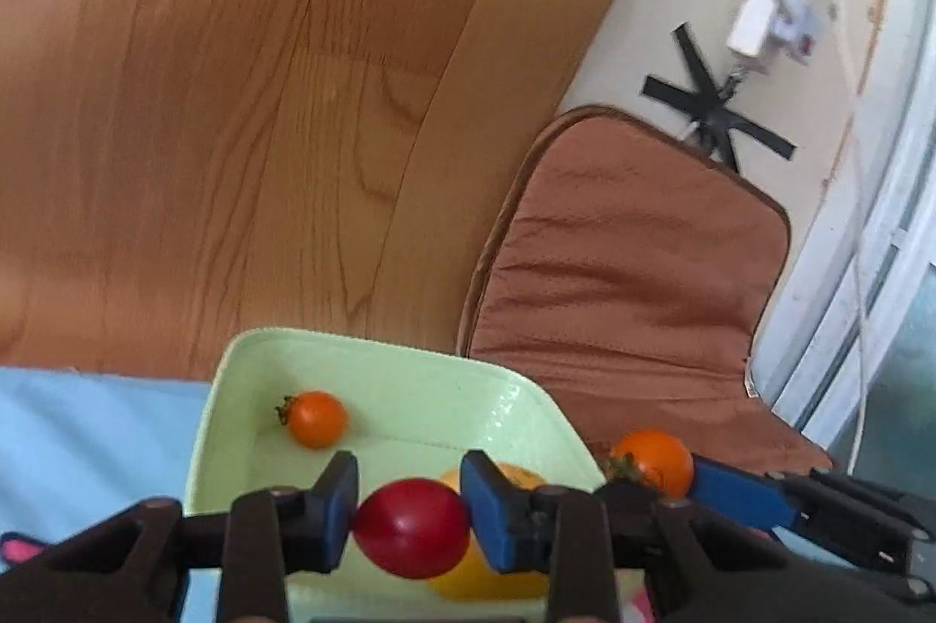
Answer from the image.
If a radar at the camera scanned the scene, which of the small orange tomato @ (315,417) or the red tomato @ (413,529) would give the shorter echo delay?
The red tomato

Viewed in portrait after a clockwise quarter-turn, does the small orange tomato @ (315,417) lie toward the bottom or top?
Top

